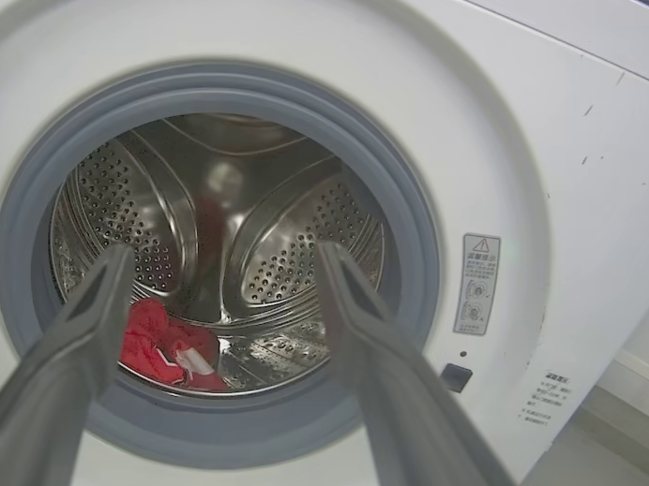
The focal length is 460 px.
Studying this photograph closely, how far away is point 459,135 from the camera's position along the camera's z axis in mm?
328

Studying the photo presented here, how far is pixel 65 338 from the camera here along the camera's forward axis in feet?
0.25

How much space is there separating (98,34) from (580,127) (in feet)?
1.03

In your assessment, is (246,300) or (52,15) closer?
(52,15)

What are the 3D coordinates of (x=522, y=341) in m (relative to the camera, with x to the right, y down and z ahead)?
(0.148, 0.075, 0.385)

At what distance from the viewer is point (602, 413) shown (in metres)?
1.56

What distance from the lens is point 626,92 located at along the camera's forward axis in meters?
0.32

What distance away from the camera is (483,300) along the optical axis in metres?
0.38

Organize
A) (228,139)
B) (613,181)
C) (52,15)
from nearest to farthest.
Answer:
(52,15), (613,181), (228,139)

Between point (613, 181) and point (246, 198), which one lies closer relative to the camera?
point (613, 181)

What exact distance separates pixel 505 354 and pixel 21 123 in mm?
401

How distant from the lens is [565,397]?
40.2 centimetres

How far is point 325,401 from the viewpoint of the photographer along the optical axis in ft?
1.37

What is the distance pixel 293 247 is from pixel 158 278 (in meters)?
0.23

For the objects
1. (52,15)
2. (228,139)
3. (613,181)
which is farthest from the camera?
(228,139)

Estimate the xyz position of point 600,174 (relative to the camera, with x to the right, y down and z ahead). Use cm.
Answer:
(17.9, -4.5, 33.7)

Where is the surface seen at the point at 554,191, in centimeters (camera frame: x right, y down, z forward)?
(15.0, -3.4, 33.6)

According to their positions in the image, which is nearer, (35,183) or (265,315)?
(35,183)

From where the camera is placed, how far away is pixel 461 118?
32.3 centimetres

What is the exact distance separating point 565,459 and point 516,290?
3.989 feet

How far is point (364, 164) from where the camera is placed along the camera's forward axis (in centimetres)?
32.7

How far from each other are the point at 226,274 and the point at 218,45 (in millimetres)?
524

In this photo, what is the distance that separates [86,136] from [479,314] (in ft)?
1.05
